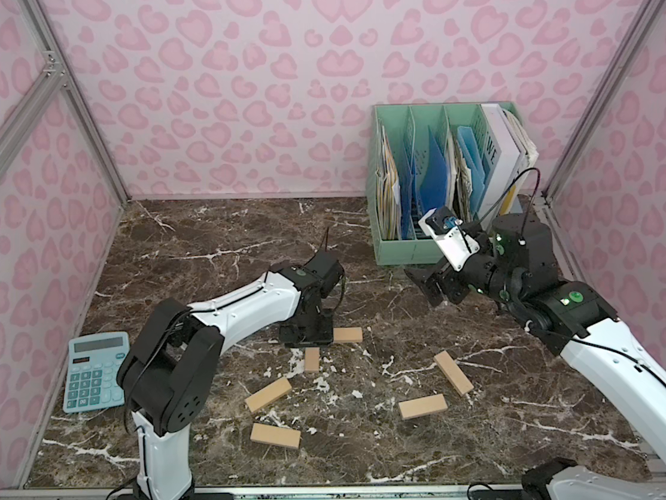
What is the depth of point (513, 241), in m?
0.556
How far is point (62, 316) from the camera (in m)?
1.005
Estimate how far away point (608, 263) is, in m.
1.056
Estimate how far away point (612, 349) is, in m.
0.479
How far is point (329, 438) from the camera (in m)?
0.837
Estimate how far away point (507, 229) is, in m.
0.563
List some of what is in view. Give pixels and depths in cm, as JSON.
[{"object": "wooden block", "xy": [263, 397], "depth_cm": 87.9}, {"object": "wooden block", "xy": [432, 404], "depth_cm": 86.9}, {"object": "wooden block angled right", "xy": [459, 378], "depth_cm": 89.2}, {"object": "wooden block", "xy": [273, 434], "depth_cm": 83.0}]
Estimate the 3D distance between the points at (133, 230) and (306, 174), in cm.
47.9
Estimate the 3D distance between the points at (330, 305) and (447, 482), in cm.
41.0
